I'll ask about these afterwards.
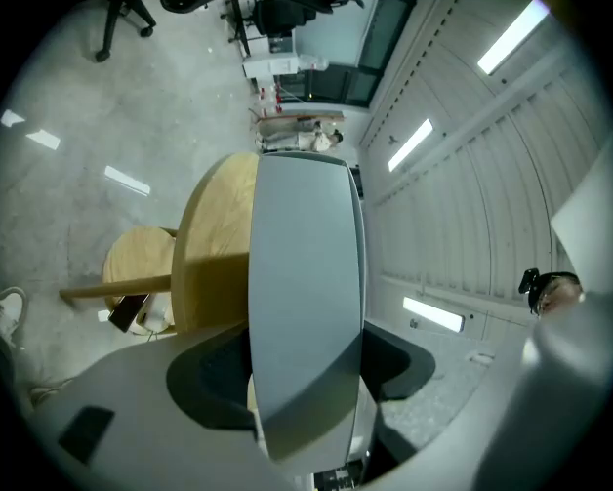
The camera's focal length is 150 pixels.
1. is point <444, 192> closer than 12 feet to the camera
yes
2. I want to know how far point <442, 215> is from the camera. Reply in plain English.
It's about 7 feet away.
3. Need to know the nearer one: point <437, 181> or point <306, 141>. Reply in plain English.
Should be point <437, 181>.
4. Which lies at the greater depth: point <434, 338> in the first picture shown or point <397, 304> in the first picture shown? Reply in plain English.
I'd go with point <397, 304> in the first picture shown.
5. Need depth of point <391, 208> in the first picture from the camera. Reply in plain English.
About 12 feet.
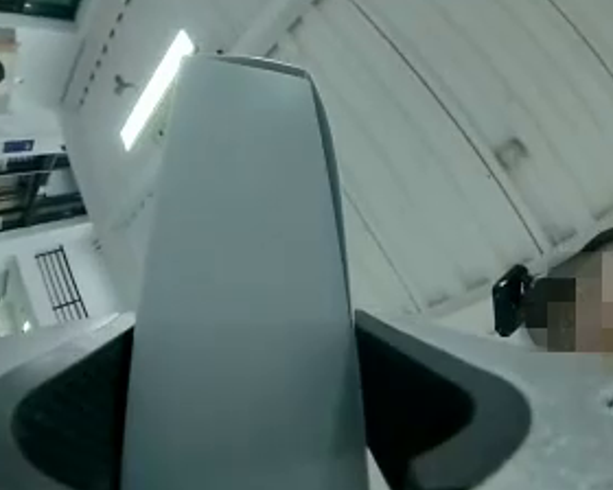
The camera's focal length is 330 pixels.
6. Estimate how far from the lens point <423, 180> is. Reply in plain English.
Approximately 7 feet.
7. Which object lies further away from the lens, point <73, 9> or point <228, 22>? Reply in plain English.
Point <73, 9> is the more distant one.
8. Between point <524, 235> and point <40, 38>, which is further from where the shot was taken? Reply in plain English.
Point <40, 38>, it's more distant.
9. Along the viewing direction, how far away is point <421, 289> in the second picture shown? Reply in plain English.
Depth: 8 feet.
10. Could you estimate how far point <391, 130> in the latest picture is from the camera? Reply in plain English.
Maybe 7 feet.
